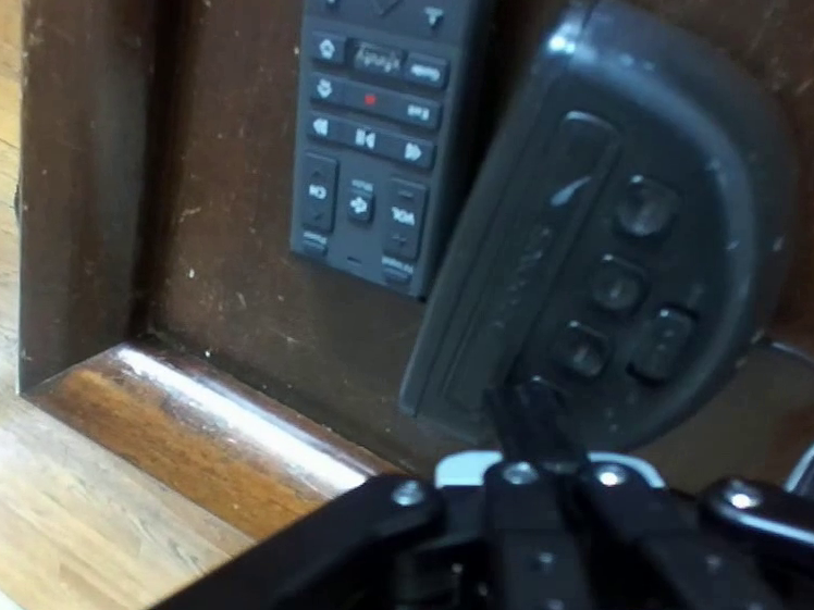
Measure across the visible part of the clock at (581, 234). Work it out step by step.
Physical size ≈ 6.3 cm
Edges: (472, 189), (772, 313)
Size in pixels = sqrt((772 - 472)^2 + (313 - 189)^2) = 325 px
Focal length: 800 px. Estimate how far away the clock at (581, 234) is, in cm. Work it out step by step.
Distance from the camera = focal length * physical size / size in pixels = 800 * 6.3 / 325 = 15.5 cm
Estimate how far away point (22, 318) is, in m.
0.26
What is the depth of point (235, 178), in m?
0.24
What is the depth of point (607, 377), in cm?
16.1
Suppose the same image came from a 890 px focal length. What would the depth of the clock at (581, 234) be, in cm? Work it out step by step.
Distance from the camera = focal length * physical size / size in pixels = 890 * 6.3 / 325 = 17.3 cm
